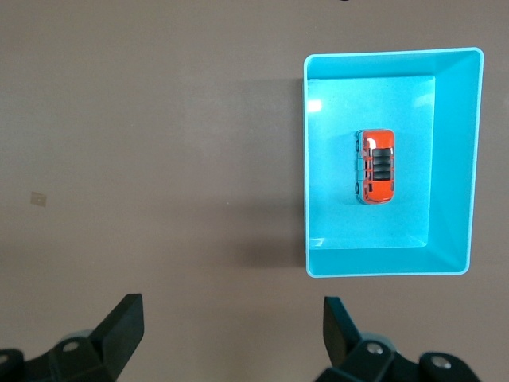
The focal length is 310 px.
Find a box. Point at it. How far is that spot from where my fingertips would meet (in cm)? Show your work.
Where the fingertips would meet: pixel (236, 304), depth: about 16.4 cm
Box: pixel (449, 167), depth: about 47.2 cm
Ahead = object depth - fingertip depth = 47.2 - 16.4 = 30.8 cm
Right of the fingertips: about 31.0 cm
Down from the fingertips: about -9.8 cm
Distance = sqrt(ahead^2 + right^2 + down^2) = sqrt(30.8^2 + 31.0^2 + (-9.8)^2) = 44.8 cm
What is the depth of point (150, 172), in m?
0.547
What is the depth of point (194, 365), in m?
0.598
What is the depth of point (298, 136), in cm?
52.9
